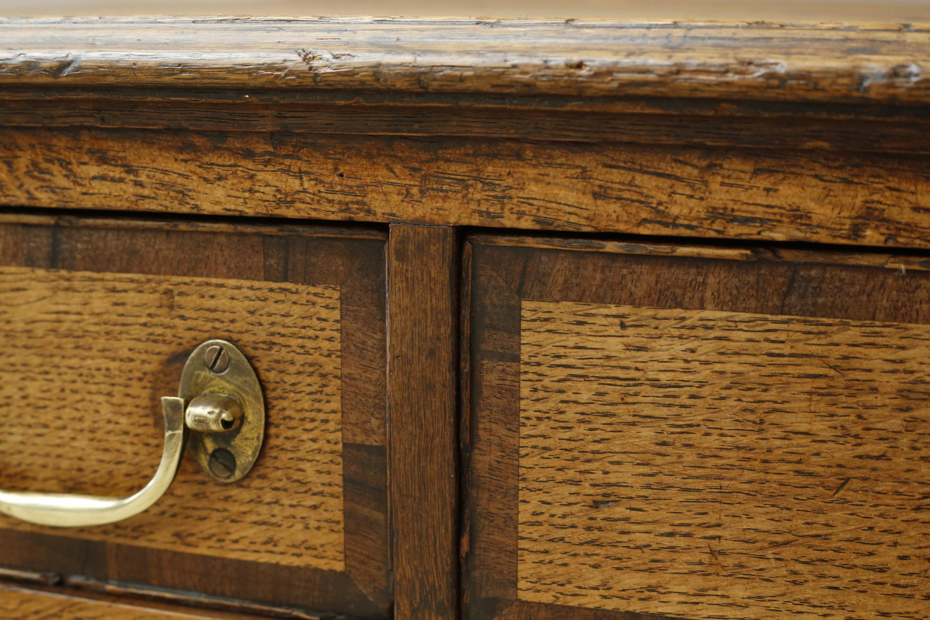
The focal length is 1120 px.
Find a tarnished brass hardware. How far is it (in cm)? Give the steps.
Position in the image: (221, 398)
Opposite edges: (213, 340), (232, 481)
Span in pixels = √((232 − 213)² + (481 − 340)²) = 142 px
Physical span ≈ 4.1 cm
Distance = focal length × physical span ÷ span in pixels = 1120 × 4.1 ÷ 142 = 32.3 cm
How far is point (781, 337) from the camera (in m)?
0.29
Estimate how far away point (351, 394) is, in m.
0.32
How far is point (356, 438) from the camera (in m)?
0.32
